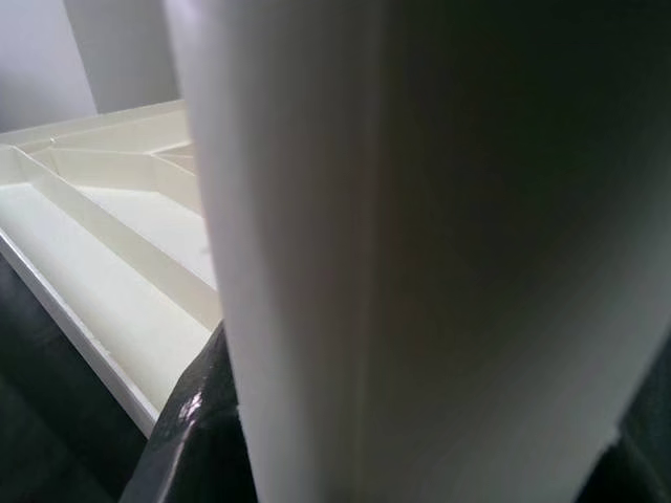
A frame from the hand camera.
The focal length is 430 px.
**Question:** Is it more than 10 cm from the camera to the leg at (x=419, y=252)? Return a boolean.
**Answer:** False

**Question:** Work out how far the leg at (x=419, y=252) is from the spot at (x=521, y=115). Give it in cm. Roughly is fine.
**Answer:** Approximately 2 cm.

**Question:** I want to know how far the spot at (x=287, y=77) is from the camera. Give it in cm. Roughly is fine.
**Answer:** Approximately 5 cm.

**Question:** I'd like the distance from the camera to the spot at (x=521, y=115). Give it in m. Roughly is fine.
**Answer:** Approximately 0.04 m.

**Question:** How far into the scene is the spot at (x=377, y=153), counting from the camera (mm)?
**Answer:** Approximately 49 mm.

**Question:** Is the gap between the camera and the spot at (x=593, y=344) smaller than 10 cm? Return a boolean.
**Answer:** True

